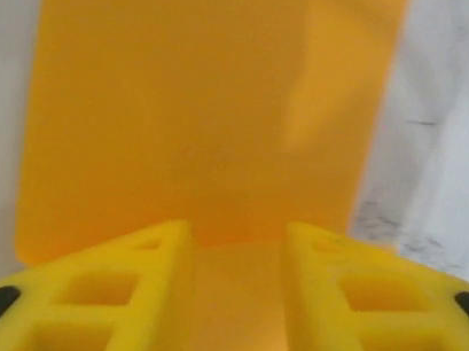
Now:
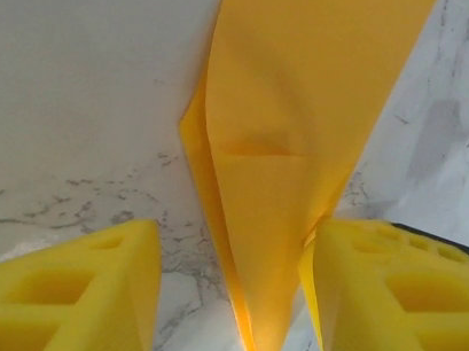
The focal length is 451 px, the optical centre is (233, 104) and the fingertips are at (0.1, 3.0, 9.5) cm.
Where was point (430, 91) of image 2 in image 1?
[462, 75]
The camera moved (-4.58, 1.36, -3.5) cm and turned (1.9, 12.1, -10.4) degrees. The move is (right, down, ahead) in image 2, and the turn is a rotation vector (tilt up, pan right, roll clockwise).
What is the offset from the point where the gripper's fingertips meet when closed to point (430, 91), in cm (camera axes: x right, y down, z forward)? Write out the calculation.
In image 1: (462, 75)
Lens distortion: small
Without the rotation = (462, 75) rotated by (-1.9, -12.1, 10.4) degrees = (353, 122)
Disparity in x = 353 - 430 = -77 px
Pixels from centre = 353 - 233 = 120 px
Depth = (focal length * move right - pixels from centre * move ahead) / disparity = (451 * (-4.58) - 120 * (-3.5)) / (-77) = (-2065.58 - (-420)) / (-77) = -1645.58 / (-77) = 21.4 cm
Right of the camera = (x - centre x) * depth / focal length = (430 - 233) * 21.4 / 451 = 9.3 cm
Down from the camera = (y - centre y) * depth / focal length = (91 - 104) * 21.4 / 451 = -0.6 cm
From the fingertips = (right, down, depth) - fingertips = (9.3, -0.6, 21.4) - (0.1, 3.0, 9.5) = (9.2, -3.6, 11.9) cm
Would closing now pinch that exact spot? no
